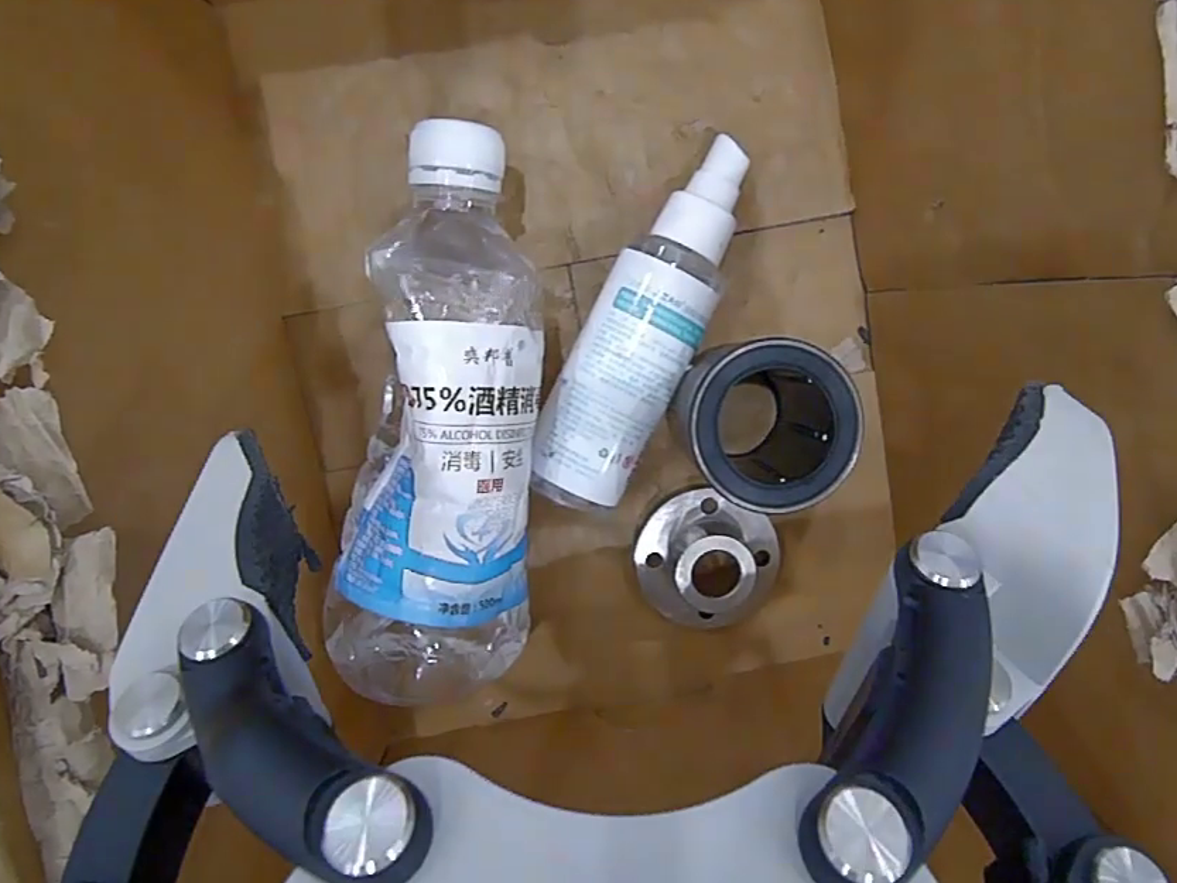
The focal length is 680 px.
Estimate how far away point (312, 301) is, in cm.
26.3
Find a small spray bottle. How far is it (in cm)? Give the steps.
Position in the image: (633, 346)
Edges: (555, 500), (739, 144)
Span in the image = sqrt((739 - 555)**2 + (500 - 144)**2) = 401 px
Physical span ~ 14.2 cm
Depth = focal length * physical span / span in the image = 680 * 14.2 / 401 = 24.1 cm
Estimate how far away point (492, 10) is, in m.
0.256
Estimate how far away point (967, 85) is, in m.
0.185
